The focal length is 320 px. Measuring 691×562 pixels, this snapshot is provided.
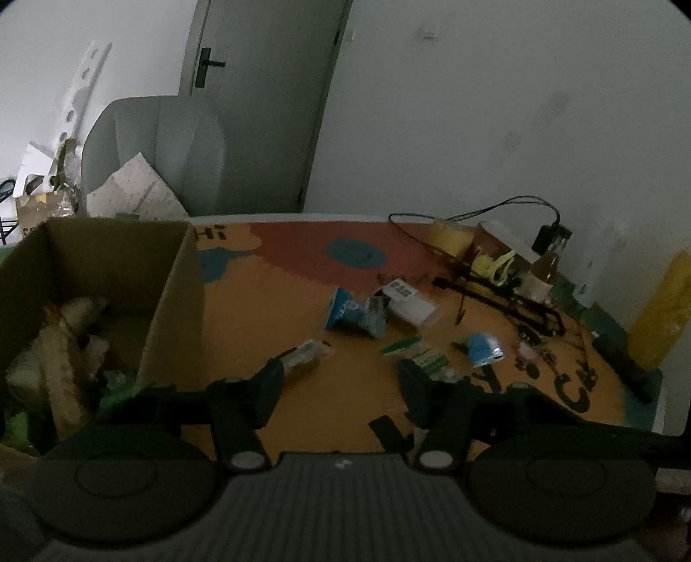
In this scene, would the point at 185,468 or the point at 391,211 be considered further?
the point at 391,211

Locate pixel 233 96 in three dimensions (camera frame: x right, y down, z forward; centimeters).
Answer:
(-59.2, -105.5, 146.9)

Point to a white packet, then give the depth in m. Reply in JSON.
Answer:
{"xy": [410, 301], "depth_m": 0.355}

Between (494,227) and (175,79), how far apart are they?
1.658m

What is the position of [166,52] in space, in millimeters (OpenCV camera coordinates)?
(-901, -1216, 1138)

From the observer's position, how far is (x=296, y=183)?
1983 mm

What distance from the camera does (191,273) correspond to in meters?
0.215

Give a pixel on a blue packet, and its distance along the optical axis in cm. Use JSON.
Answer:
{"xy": [352, 314], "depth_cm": 30.7}

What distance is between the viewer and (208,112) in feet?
2.659

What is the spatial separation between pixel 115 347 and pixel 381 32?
1.638 m

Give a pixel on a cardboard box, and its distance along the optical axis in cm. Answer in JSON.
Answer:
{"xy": [173, 294], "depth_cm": 17.0}

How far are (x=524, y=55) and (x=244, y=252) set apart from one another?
95.1 centimetres

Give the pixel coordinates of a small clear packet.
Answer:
[309, 352]

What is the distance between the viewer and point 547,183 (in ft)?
2.287

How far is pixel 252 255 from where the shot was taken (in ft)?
1.316

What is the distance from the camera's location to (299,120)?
5.672 feet

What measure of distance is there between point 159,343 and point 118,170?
88.3 cm

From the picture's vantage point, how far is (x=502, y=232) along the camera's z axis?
2.307 ft

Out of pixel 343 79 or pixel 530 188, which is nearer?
pixel 530 188

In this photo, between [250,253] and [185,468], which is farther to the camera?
[250,253]

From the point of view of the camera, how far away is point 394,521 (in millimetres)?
42

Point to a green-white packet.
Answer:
(426, 357)
